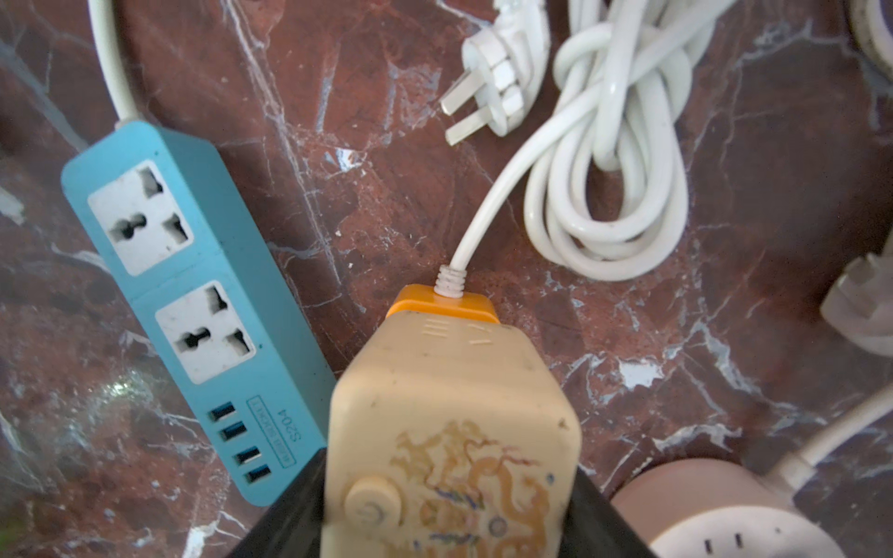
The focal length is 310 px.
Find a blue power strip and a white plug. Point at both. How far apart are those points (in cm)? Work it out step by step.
Blue power strip: at (153, 196), depth ≈ 12.5 cm
White plug: at (507, 51), depth ≈ 10.7 cm
Gap in the image plane ≈ 14.3 cm
Depth gap = 12.5 - 10.7 = 1.8 cm
Straight-line distance = sqrt(gap in the image plane^2 + depth gap^2) = sqrt(14.3^2 + 1.8^2) = 14.4 cm
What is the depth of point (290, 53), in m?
0.142
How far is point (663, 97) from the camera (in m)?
0.104
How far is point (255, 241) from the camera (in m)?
0.149
